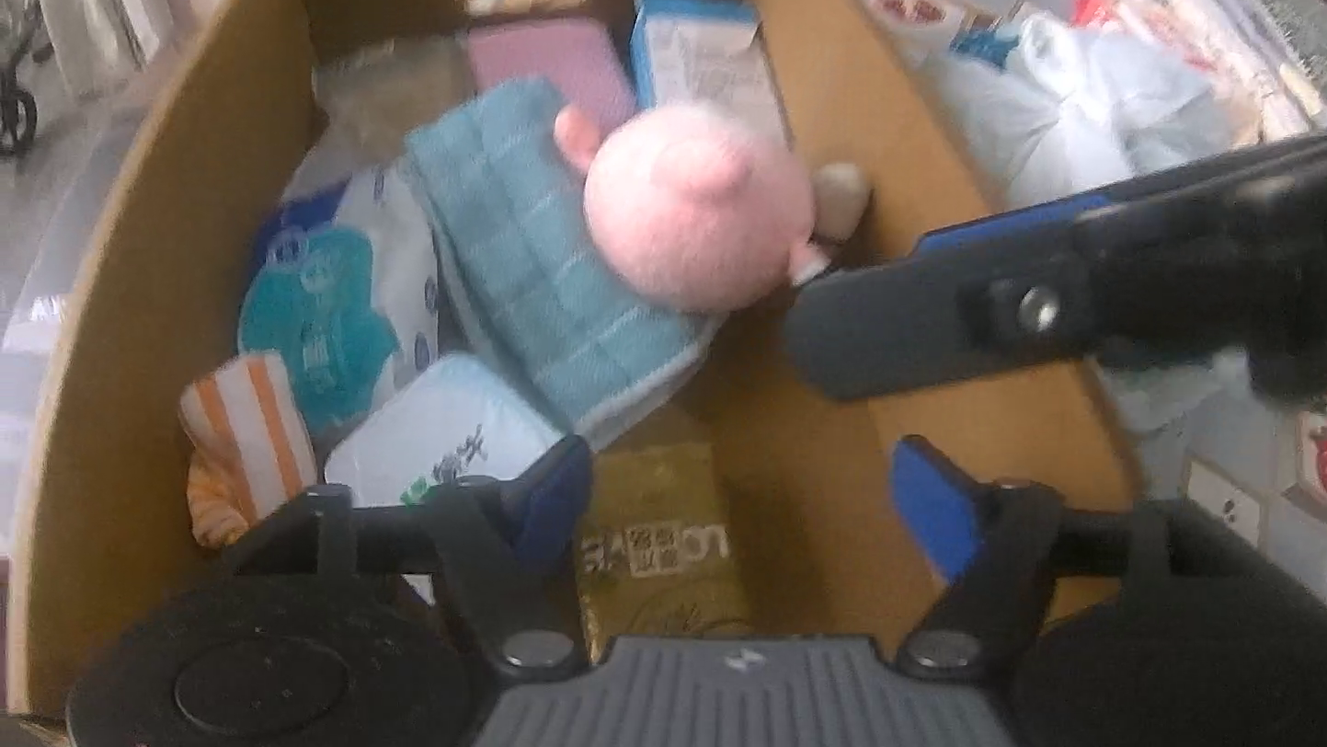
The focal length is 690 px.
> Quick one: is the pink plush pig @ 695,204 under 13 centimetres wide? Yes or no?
yes
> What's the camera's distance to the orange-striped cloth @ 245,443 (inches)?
6.1 inches
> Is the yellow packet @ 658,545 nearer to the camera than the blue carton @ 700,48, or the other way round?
the yellow packet
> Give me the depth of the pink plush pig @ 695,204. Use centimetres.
20.8 centimetres
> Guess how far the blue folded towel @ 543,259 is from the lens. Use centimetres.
25.2 centimetres
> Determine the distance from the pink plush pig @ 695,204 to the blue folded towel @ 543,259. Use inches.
3.0 inches
